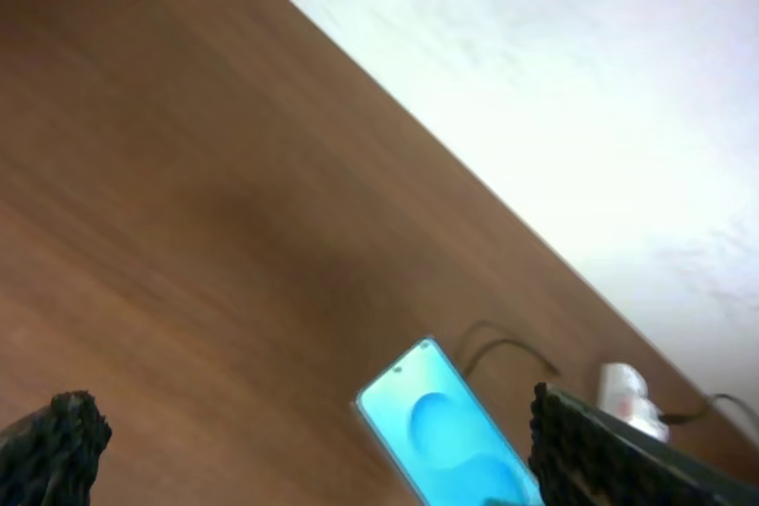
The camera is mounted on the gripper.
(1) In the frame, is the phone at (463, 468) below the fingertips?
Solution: yes
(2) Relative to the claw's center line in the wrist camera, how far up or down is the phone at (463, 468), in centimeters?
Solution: down by 14.7 cm
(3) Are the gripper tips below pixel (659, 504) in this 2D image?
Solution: no
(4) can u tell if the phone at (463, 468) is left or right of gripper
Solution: right
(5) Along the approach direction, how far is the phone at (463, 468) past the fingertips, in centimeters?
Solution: approx. 10.4 cm
